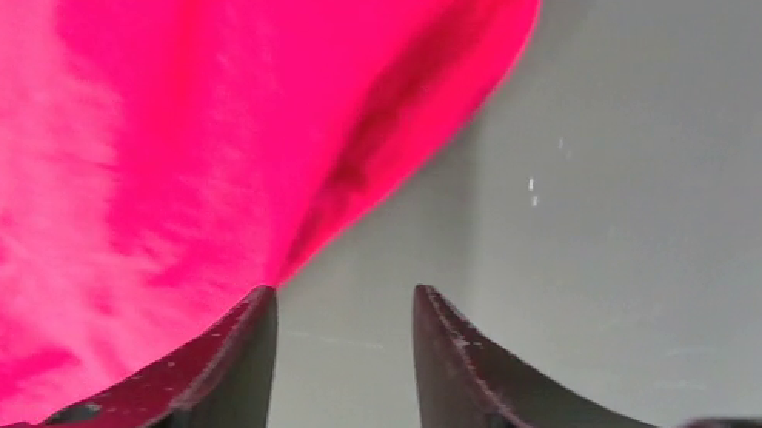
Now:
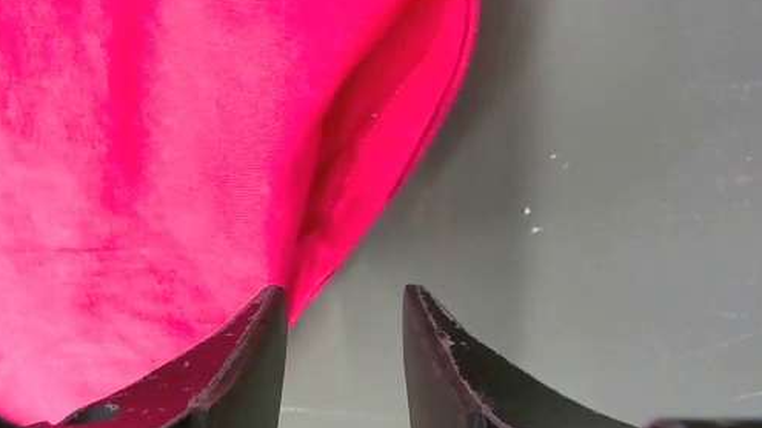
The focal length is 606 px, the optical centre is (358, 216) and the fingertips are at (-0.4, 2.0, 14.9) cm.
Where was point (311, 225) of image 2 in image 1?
[344, 174]
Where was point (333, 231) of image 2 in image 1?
[365, 181]
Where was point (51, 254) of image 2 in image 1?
[90, 168]
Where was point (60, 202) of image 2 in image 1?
[107, 120]
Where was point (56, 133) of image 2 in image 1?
[114, 53]
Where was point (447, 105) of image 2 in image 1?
[492, 94]
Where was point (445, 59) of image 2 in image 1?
[498, 53]
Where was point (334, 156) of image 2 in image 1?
[376, 115]
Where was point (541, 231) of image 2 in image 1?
[536, 205]
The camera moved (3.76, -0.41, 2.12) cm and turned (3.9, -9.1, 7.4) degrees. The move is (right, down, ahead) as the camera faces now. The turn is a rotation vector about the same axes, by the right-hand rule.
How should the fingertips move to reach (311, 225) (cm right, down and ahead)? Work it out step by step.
Same point in image 1: (344, 174)
Lens distortion: small
Corrected for the turn = (344, 174) rotated by (-3.9, 9.1, -7.4) degrees = (438, 211)
Disparity in x = 438 - 311 = 127 px
Pixels from centre = 438 - 358 = 80 px
Depth = (focal length * move right - pixels from centre * move ahead) / disparity = (606 * 3.76 - 80 * 2.12) / 127 = (2278.56 - 169.6) / 127 = 2108.96 / 127 = 16.6 cm
Right of the camera = (x - centre x) * depth / focal length = (311 - 358) * 16.6 / 606 = -1.3 cm
Down from the camera = (y - centre y) * depth / focal length = (225 - 216) * 16.6 / 606 = 0.2 cm
From the fingertips = (right, down, depth) - fingertips = (-1.3, 0.2, 16.6) - (-0.4, 2.0, 14.9) = (-0.9, -1.8, 1.7) cm
Between the fingers? no
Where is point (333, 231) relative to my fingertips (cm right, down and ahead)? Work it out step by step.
Same point in image 1: (365, 181)
Lens distortion: small
Corrected for the turn = (365, 181) rotated by (-3.9, 9.1, -7.4) degrees = (460, 215)
Disparity in x = 460 - 333 = 127 px
Pixels from centre = 460 - 358 = 102 px
Depth = (focal length * move right - pixels from centre * move ahead) / disparity = (606 * 3.76 - 102 * 2.12) / 127 = (2278.56 - 216.24) / 127 = 2062.32 / 127 = 16.2 cm
Right of the camera = (x - centre x) * depth / focal length = (333 - 358) * 16.2 / 606 = -0.7 cm
Down from the camera = (y - centre y) * depth / focal length = (231 - 216) * 16.2 / 606 = 0.4 cm
From the fingertips = (right, down, depth) - fingertips = (-0.7, 0.4, 16.2) - (-0.4, 2.0, 14.9) = (-0.3, -1.6, 1.3) cm
Between the fingers? no
